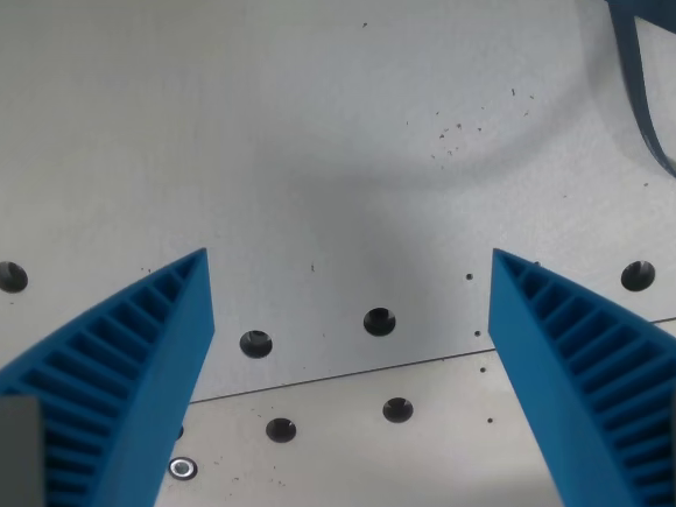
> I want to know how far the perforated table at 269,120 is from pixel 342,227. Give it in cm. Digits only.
6.7
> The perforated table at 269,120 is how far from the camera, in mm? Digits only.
345
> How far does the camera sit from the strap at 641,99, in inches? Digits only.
13.4
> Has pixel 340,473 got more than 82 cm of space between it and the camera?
No.
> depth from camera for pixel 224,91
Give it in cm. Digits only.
33.9
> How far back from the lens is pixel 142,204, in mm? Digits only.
363
